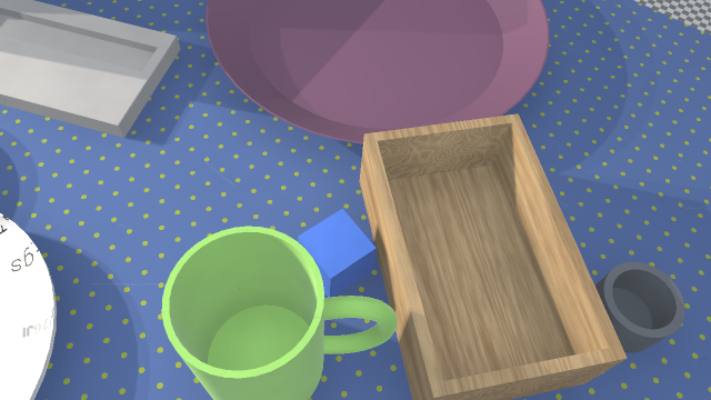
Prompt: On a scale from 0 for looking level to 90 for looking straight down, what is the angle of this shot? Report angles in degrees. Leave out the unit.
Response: 59

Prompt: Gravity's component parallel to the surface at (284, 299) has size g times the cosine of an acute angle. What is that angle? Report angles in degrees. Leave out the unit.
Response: 0

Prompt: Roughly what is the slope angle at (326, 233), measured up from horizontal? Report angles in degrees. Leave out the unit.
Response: 0

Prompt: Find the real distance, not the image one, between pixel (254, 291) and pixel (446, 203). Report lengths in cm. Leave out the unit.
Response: 14.0

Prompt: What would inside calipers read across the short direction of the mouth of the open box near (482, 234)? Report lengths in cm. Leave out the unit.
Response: 8.7

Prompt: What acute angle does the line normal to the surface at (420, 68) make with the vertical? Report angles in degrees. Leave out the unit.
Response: 0

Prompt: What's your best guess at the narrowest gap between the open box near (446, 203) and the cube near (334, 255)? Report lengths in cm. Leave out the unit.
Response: 0.6

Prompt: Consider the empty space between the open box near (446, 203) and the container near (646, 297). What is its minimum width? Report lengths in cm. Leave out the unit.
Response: 1.6

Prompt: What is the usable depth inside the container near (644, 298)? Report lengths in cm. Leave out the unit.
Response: 2.8

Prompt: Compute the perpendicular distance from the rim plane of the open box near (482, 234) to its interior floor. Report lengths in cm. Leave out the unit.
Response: 4.7

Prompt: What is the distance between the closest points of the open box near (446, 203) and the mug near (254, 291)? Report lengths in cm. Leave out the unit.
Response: 0.9

